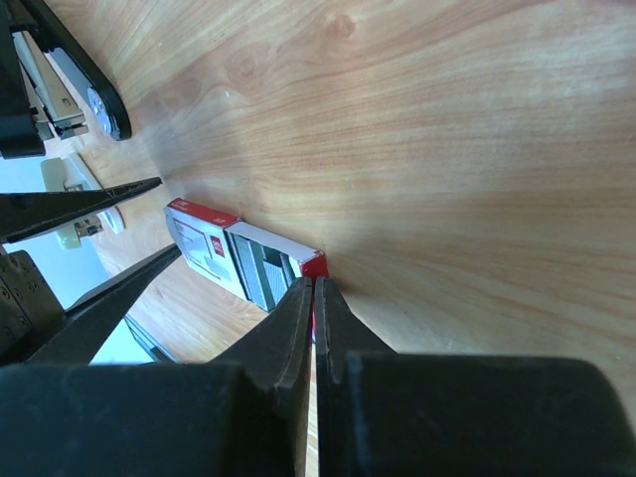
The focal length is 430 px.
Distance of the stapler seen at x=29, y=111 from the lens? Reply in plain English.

22.9 centimetres.

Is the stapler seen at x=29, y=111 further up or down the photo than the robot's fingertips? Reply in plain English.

The stapler seen at x=29, y=111 is further up in the photo.

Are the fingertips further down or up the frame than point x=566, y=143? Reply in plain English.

In the frame, the fingertips appear further down.

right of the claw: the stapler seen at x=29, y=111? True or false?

False.

